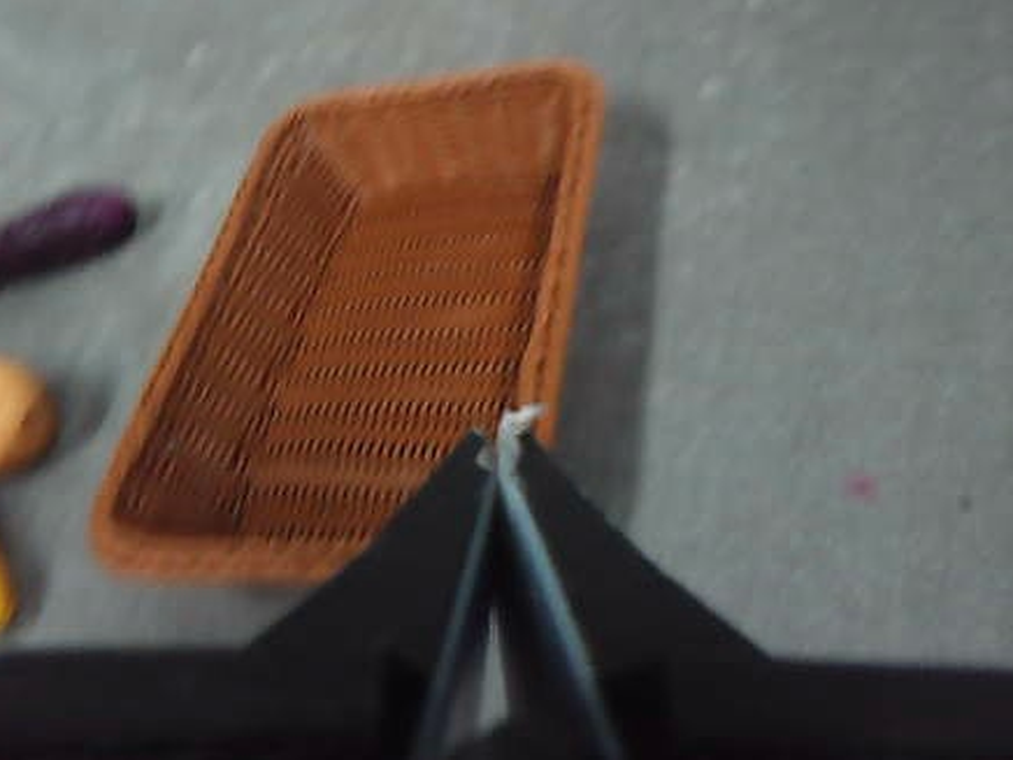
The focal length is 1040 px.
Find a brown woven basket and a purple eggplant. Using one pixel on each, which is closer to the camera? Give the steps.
Brown woven basket: pixel (382, 300), depth: about 53.9 cm
Purple eggplant: pixel (82, 224), depth: about 62.0 cm
Comparison: 53.9 < 62.0
Closer to the camera: brown woven basket
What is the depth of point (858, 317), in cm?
45.7
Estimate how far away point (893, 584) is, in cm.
37.8
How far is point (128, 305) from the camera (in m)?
0.61
